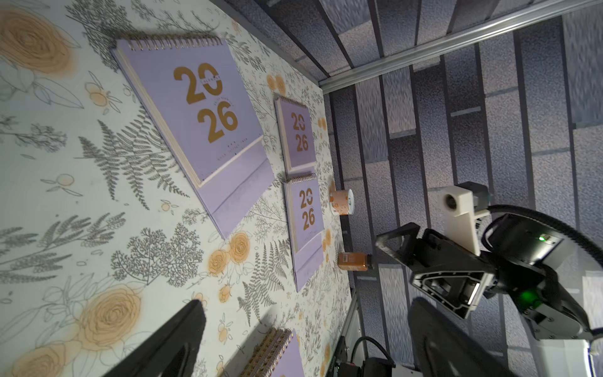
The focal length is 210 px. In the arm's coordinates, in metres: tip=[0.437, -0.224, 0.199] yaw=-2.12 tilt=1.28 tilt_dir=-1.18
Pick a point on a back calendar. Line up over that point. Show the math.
Back calendar: at (296, 137)
Where the gripper would land: (109, 299)
Error right in the picture ≈ 0.242 m
Error up in the picture ≈ 0.294 m
Picture right, in the arm's axes = (cos(yaw), sin(yaw)) = (cos(-2.12), sin(-2.12)) = (-0.522, -0.853)
Picture up, in the arm's axes = (-sin(yaw), cos(yaw)) = (0.853, -0.522)
Move = error right * picture right + error up * picture up = 0.242 * (-0.522, -0.853) + 0.294 * (0.853, -0.522) = (0.124, -0.360) m
New position = tip + move = (0.437, -0.224) + (0.124, -0.360) = (0.561, -0.584) m
Distance to move = sqrt(0.124^2 + (-0.360)^2) = 0.381 m
Lined up to begin with (within 0.02 m)? 0.381 >= 0.02, so no
